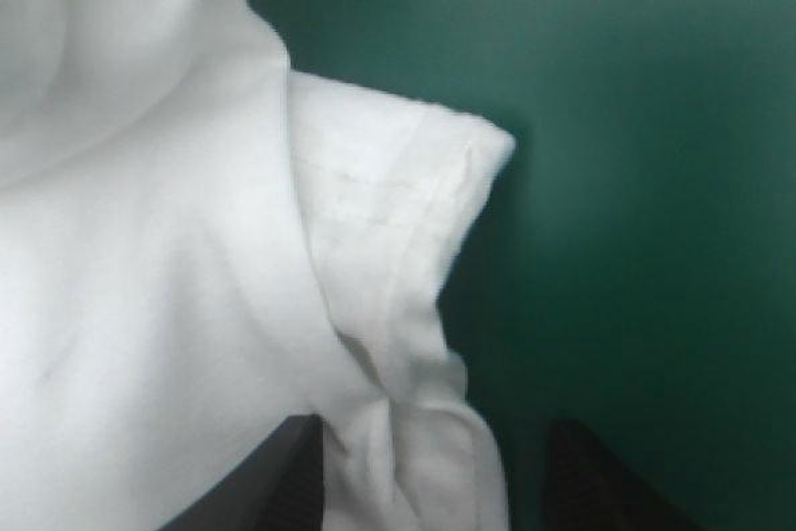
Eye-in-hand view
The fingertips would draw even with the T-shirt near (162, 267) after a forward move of 0.6 centimetres.
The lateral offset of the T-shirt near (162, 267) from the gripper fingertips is 4.7 centimetres left.
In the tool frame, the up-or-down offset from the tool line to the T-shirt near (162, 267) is 3.6 centimetres up.
